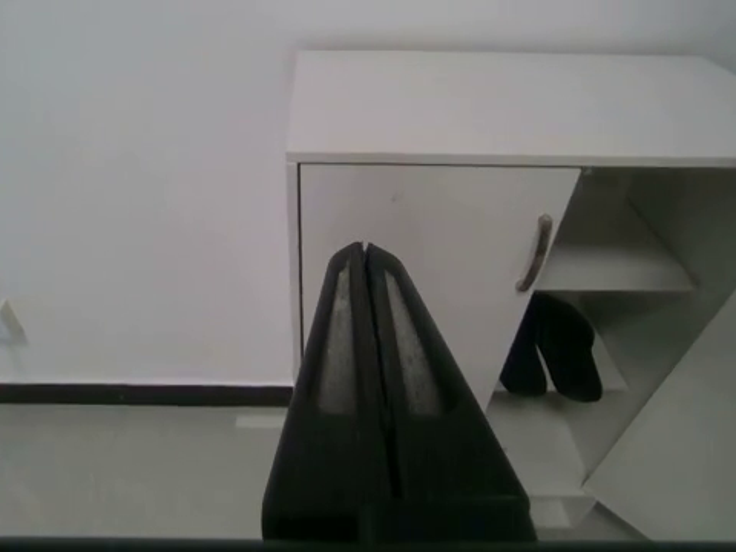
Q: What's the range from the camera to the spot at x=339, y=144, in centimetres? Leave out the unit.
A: 45.1
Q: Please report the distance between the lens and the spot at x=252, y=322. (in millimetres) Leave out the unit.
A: 1010
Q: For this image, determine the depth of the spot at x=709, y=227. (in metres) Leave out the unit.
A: 0.694
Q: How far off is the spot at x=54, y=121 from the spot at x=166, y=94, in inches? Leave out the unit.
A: 7.0
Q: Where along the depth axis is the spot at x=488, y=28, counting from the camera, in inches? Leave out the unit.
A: 27.2
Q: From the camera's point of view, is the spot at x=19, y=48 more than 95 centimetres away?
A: No
